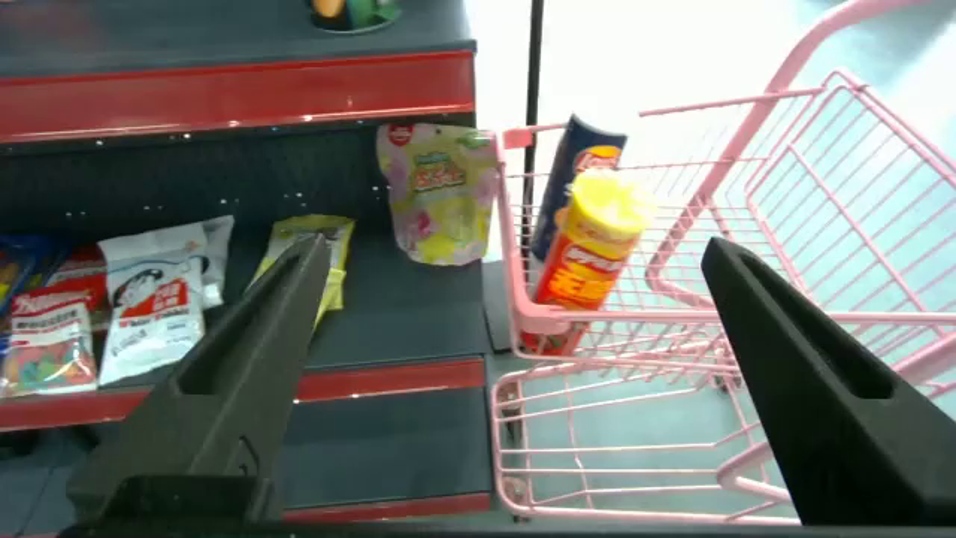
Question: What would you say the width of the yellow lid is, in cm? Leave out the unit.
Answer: 6.6

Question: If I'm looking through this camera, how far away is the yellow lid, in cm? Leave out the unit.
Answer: 38.6

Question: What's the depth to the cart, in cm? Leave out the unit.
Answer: 114.7

